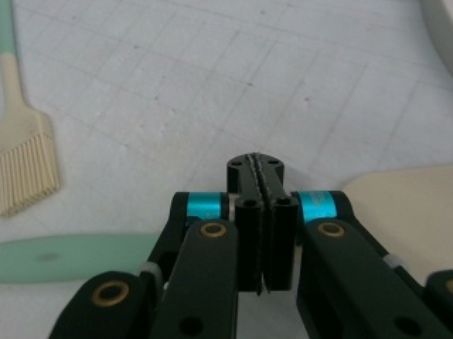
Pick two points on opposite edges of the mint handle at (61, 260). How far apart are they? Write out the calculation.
True size ≈ 1.8 cm
Edge pixels: (59, 234), (64, 279)
Apparent size = √((64 − 59)² + (279 − 234)²) = 45 px
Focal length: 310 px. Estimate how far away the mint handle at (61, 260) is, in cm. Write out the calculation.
Depth = focal length × true size ÷ apparent size = 310 × 1.8 ÷ 45 = 12.4 cm
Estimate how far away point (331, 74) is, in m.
0.121
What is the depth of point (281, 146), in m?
0.116
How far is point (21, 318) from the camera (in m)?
0.119
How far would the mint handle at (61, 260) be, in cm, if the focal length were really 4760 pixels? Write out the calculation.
Depth = focal length × true size ÷ apparent size = 4760 × 1.8 ÷ 45 = 190.4 cm
